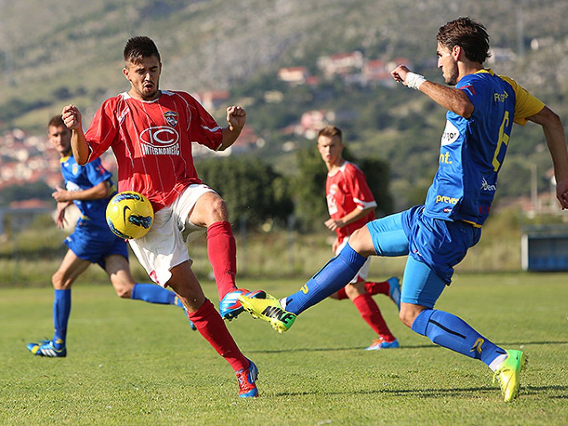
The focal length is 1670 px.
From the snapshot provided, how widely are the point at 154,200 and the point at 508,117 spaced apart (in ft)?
8.19

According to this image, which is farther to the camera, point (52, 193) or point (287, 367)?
point (52, 193)

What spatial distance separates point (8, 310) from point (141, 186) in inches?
875

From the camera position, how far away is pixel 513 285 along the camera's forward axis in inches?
1751

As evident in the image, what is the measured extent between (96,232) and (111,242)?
0.29m

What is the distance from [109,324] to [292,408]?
49.1 feet

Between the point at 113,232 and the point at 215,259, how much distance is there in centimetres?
82

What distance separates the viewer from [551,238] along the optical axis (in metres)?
56.7

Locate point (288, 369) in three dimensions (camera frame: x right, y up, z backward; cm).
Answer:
(4, -129, -1380)

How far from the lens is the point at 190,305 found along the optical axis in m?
11.3

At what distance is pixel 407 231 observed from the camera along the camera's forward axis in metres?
10.5

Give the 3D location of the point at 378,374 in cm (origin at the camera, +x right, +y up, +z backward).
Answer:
(71, -123, -1264)

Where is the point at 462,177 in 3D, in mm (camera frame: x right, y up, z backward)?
(1066, 211, -9939)

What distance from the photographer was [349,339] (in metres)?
18.7

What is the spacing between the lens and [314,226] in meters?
77.0

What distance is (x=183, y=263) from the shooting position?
36.6ft

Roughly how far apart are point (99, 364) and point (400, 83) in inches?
215

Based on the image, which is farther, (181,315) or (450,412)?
(181,315)

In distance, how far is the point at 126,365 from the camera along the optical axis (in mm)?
14834

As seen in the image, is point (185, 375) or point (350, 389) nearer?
point (350, 389)

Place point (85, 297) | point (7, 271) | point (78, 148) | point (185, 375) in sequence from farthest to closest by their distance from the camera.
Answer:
point (7, 271) → point (85, 297) → point (185, 375) → point (78, 148)

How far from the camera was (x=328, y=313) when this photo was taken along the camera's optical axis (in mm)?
26048

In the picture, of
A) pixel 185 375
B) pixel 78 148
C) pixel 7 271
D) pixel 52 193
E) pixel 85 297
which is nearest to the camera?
pixel 78 148
